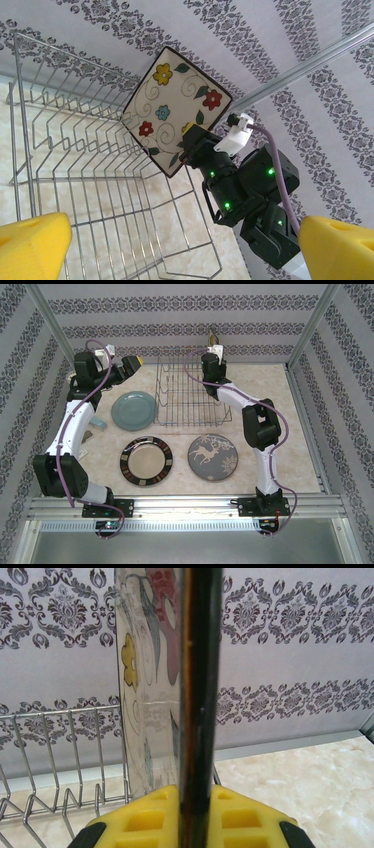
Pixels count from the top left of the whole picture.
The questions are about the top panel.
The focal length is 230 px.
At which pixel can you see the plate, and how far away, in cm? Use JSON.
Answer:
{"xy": [175, 108], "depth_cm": 49.3}

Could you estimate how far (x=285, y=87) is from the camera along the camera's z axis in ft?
2.70

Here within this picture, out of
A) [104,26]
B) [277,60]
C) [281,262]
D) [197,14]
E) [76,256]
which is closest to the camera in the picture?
[281,262]

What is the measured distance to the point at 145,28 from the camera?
45.1cm

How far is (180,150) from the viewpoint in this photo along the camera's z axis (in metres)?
0.48

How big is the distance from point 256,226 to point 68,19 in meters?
0.44

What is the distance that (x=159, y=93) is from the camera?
514mm

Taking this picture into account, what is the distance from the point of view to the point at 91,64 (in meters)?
0.47

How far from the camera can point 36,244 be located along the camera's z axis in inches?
2.92

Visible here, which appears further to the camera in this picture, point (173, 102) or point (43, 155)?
point (173, 102)

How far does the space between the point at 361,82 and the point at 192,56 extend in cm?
54.0

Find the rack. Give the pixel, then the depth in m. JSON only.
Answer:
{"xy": [87, 175], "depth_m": 0.459}

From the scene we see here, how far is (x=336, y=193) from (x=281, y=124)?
27.9 centimetres

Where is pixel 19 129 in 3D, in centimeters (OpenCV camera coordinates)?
(-28.3, -2.1, 39.3)

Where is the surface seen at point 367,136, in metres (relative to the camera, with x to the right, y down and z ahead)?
(0.550, -0.015, 0.679)

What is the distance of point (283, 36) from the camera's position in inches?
24.35

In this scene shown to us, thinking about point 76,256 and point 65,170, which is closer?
point 76,256

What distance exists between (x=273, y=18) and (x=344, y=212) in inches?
23.57

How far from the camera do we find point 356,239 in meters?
0.07
